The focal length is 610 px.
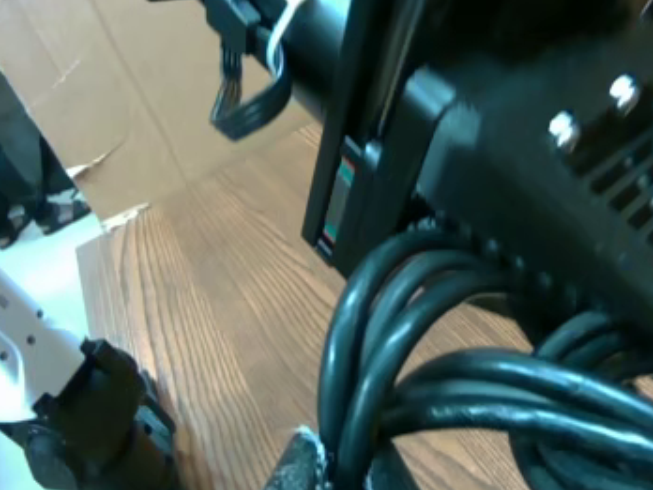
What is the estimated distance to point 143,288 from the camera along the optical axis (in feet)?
2.624

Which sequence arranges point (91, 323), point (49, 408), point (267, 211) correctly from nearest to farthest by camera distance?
point (49, 408), point (91, 323), point (267, 211)

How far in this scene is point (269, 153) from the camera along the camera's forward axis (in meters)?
0.995

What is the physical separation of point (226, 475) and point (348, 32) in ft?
1.558

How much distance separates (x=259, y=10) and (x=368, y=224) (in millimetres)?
57

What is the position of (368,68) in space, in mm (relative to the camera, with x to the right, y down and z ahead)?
(8, -35, 119)

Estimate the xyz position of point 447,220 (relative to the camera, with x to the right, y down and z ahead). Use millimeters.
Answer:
(25, -5, 124)

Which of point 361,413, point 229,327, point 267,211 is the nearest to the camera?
point 361,413

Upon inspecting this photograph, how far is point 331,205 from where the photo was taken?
0.148 meters

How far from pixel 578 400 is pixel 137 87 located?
3.015 feet

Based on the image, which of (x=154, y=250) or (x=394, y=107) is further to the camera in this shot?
(x=154, y=250)

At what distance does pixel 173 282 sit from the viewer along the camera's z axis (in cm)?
78.7

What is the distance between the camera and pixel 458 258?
0.117 metres

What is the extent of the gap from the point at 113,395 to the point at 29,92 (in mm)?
592

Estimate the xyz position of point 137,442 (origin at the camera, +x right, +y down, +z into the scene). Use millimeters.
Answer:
(-141, 149, 467)

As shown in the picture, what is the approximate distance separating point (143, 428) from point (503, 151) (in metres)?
0.460

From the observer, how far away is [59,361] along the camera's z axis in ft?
1.330

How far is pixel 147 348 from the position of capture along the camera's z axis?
698 mm

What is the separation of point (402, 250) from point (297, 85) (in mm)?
54

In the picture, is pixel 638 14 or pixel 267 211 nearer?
pixel 638 14

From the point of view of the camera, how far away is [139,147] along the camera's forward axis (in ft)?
3.119

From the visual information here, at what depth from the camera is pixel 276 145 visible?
1.013m

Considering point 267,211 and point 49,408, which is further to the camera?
point 267,211
